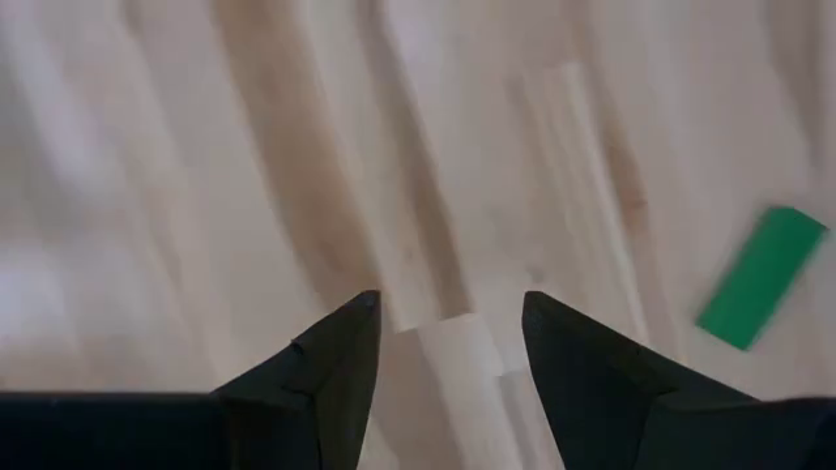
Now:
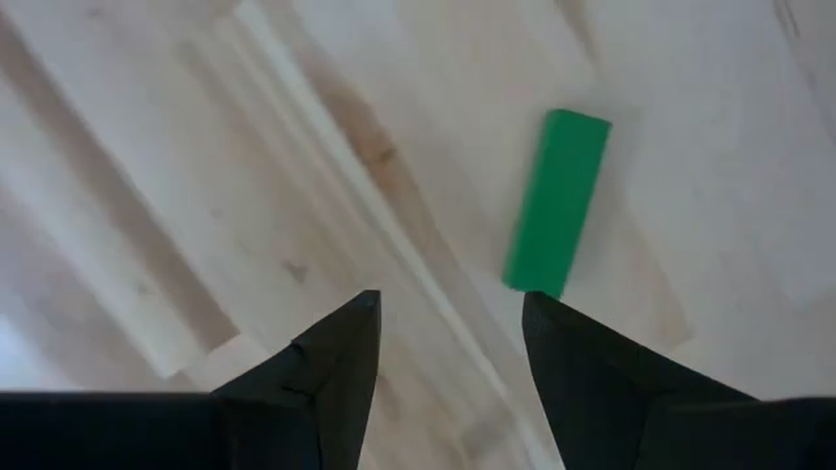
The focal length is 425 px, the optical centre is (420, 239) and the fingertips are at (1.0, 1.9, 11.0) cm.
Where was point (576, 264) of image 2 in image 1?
[766, 330]
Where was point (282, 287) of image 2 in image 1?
[521, 285]
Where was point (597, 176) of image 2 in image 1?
[800, 265]
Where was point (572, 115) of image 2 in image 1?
[794, 214]
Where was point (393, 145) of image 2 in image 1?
[646, 199]
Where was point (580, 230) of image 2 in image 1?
[778, 303]
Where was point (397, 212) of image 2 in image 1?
[632, 250]
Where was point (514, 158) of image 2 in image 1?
[732, 234]
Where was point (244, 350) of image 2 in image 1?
[471, 327]
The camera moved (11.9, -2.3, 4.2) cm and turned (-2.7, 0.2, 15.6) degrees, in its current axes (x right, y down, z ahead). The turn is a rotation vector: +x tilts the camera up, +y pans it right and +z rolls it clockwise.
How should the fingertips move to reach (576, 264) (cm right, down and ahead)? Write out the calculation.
Match in image 1: (766, 330)
Lens distortion: small
With the camera's turn undone = (766, 330) rotated by (2.7, -0.2, -15.6) degrees = (771, 214)
Disparity in x = 771 − 576 = 195 px
Pixels from centre = 771 − 420 = 351 px
Depth = (focal length × move right − pixels from centre × move ahead) ÷ disparity = (425 × 11.9 − 351 × 4.2) ÷ 195 = (5057.5 − 1474.2) ÷ 195 = 3583.3 ÷ 195 = 18.4 cm
Right of the camera = (x − centre x) × depth ÷ focal length = (576 − 420) × 18.4 ÷ 425 = 6.8 cm
Down from the camera = (y − centre y) × depth ÷ focal length = (264 − 239) × 18.4 ÷ 425 = 1.1 cm
Offset = (right, down, depth) − fingertips = (6.8, 1.1, 18.4) − (1.0, 1.9, 11.0) = (5.8, -0.8, 7.4) cm
Between the fingers? no
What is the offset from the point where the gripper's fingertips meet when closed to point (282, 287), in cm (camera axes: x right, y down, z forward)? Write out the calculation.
Match in image 1: (521, 285)
Lens distortion: small
With the camera's turn undone = (521, 285) rotated by (2.7, -0.2, -15.6) degrees = (525, 237)
Disparity in x = 525 − 282 = 243 px
Pixels from centre = 525 − 420 = 105 px
Depth = (focal length × move right − pixels from centre × move ahead) ÷ disparity = (425 × 11.9 − 105 × 4.2) ÷ 243 = (5057.5 − 441) ÷ 243 = 4616.5 ÷ 243 = 19.0 cm
Right of the camera = (x − centre x) × depth ÷ focal length = (282 − 420) × 19.0 ÷ 425 = -6.2 cm
Down from the camera = (y − centre y) × depth ÷ focal length = (287 − 239) × 19.0 ÷ 425 = 2.1 cm
Offset = (right, down, depth) − fingertips = (-6.2, 2.1, 19.0) − (1.0, 1.9, 11.0) = (-7.2, 0.2, 8.0) cm
Between the fingers? no
